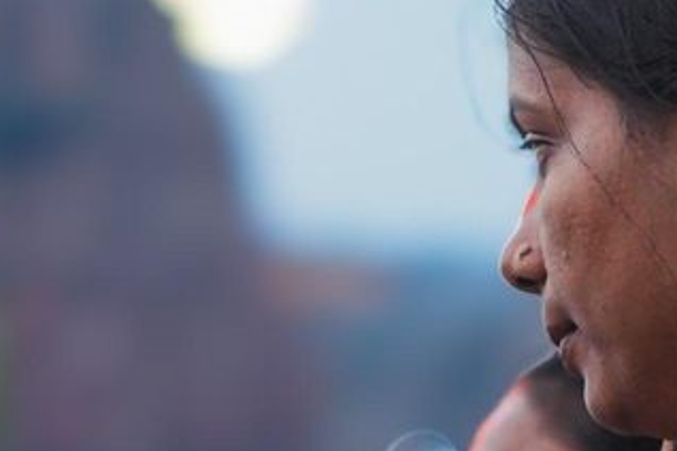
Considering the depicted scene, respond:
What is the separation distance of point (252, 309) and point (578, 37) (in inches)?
497

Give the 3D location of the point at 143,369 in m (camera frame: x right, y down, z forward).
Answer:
(-1.31, 0.97, 13.85)

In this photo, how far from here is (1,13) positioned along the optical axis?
1416cm

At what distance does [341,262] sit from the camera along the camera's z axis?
14415 millimetres

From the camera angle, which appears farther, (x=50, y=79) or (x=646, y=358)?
(x=50, y=79)

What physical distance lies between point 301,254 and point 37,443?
2.23 m

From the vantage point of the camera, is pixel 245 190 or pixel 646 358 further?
pixel 245 190

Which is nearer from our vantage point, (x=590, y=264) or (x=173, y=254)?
(x=590, y=264)

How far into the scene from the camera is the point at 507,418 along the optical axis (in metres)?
2.17

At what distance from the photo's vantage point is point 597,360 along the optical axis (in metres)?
1.50

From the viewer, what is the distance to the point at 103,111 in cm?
1407

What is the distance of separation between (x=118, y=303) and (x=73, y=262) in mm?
420

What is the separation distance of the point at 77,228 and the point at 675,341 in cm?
1274

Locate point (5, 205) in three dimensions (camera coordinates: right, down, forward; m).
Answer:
(-2.26, -0.14, 14.03)

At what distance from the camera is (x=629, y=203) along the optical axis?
1.47m

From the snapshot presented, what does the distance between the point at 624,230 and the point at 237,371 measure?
41.4 ft

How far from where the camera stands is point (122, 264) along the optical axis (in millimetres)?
13970

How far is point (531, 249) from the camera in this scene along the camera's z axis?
1.55 meters

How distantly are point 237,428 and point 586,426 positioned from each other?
12.0 meters

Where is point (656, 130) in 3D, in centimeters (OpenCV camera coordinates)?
(23, -7, 148)

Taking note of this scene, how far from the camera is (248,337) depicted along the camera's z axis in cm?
1406
